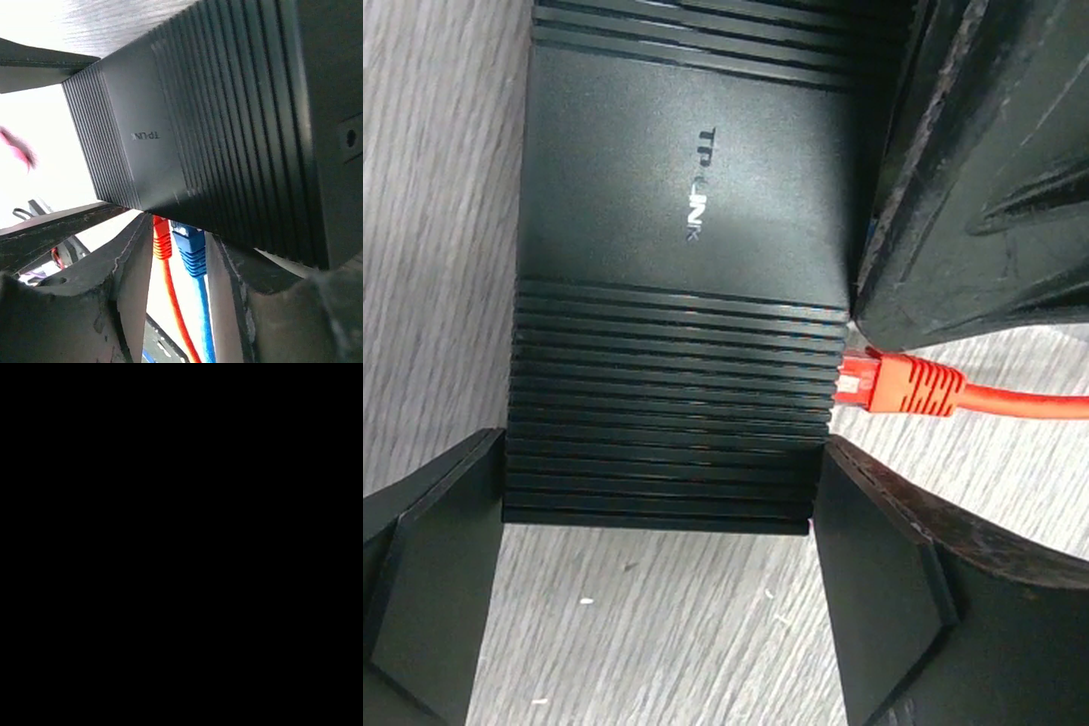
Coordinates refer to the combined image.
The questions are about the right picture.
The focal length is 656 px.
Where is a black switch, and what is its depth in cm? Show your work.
Position in the image: (677, 228)
Edges: (516, 251), (848, 270)
Size in pixels = √((848 − 516)² + (270 − 251)²) = 333 px
Real size ≈ 6.1 cm
Depth = focal length × real size ÷ size in pixels = 656 × 6.1 ÷ 333 = 12.0 cm
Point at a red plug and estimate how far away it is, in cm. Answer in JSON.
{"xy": [896, 383], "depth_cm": 14.4}
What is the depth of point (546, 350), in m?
0.120
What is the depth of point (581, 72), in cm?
10.7
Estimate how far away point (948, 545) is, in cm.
8.1
